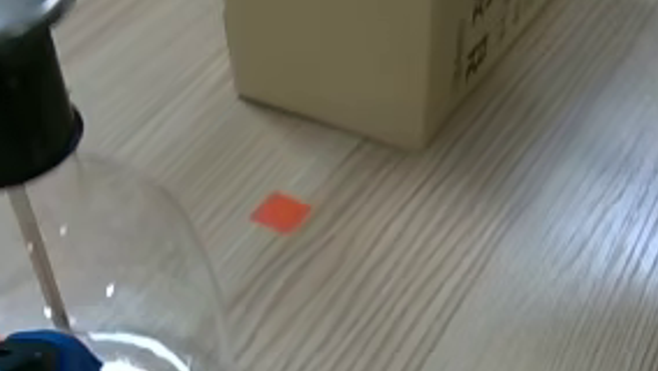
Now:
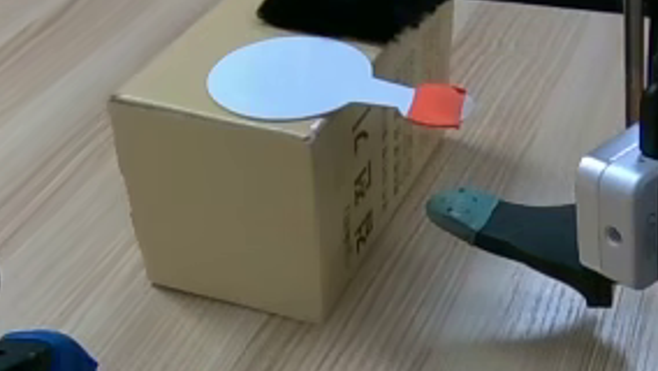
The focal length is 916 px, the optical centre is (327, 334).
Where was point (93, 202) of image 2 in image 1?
[182, 9]
